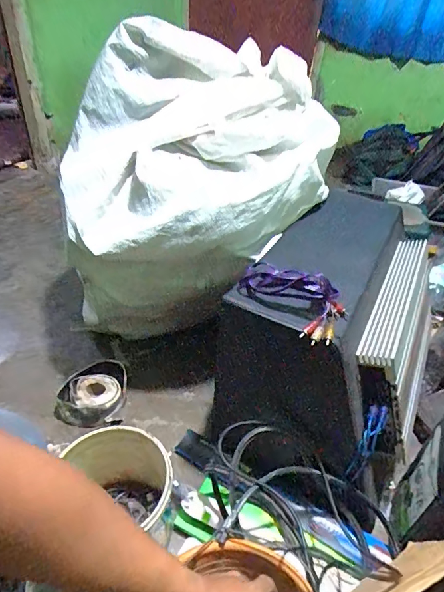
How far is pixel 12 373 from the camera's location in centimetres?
97.9

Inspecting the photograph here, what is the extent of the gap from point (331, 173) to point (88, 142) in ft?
5.039

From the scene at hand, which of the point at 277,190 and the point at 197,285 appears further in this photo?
the point at 197,285

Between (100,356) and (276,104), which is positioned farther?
(100,356)

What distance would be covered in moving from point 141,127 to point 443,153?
1496mm

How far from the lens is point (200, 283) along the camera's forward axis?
2.690ft

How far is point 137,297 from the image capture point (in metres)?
0.839

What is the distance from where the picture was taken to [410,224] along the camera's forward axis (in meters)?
1.235

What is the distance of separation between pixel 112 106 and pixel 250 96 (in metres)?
0.288

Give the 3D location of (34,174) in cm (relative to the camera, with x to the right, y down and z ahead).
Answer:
(-79.1, -51.1, 168.4)

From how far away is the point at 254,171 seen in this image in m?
0.772

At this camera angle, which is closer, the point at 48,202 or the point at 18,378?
the point at 18,378

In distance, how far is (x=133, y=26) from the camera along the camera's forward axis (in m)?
0.741

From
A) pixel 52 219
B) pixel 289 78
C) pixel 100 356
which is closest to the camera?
pixel 289 78

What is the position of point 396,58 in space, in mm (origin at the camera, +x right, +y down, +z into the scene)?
(962, -1306, 2203)

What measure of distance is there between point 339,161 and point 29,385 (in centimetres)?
183.5

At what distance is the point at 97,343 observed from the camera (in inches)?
38.28

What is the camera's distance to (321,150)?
764 mm

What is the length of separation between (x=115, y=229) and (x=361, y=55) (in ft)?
6.681

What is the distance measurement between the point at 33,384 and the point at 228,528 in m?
0.661

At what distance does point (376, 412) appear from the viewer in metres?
0.623

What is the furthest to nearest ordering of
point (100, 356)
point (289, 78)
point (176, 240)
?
1. point (100, 356)
2. point (289, 78)
3. point (176, 240)

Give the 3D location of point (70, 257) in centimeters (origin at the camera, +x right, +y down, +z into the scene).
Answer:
(-29.1, -7.5, 77.0)
